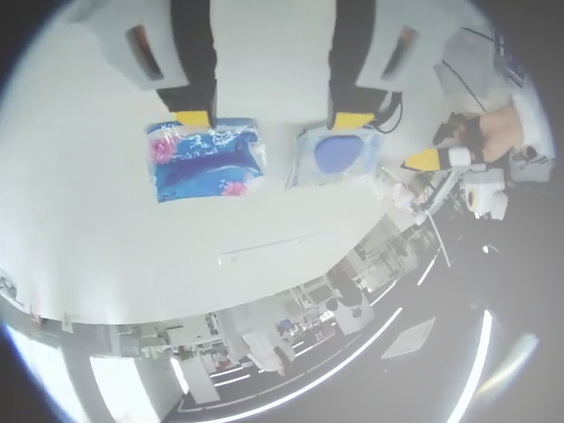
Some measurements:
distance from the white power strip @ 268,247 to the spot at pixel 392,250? about 553.4 cm
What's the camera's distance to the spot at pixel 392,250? about 456.7 cm
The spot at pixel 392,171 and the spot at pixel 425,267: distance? about 562.3 cm
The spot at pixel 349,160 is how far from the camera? about 32.1 cm
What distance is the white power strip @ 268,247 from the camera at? about 47.2 cm
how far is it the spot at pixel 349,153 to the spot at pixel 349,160 about 1.9 cm
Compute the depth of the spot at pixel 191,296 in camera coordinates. about 53.6 cm
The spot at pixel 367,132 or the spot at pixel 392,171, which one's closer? the spot at pixel 367,132
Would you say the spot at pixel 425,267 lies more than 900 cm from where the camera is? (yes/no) no
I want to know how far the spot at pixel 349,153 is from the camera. about 30.5 cm
